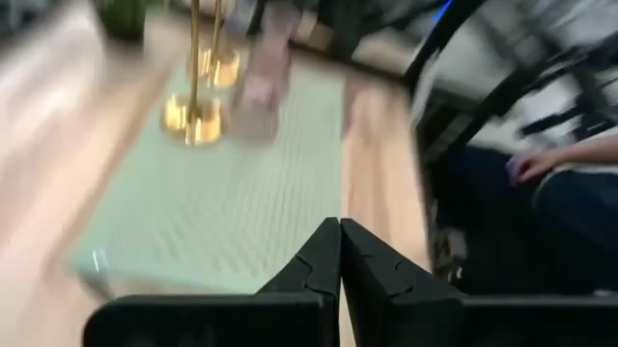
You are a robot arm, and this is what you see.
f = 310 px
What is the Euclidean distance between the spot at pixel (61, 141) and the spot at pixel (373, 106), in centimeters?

Just about 52.1 cm.

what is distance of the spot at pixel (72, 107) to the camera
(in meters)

Its depth is about 0.460 m.

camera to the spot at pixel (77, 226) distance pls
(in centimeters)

It's roughly 37.1 cm from the lens.

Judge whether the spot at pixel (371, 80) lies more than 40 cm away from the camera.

yes

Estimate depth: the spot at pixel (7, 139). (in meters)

Depth: 0.411 m.

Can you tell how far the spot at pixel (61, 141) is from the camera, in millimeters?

428 mm.

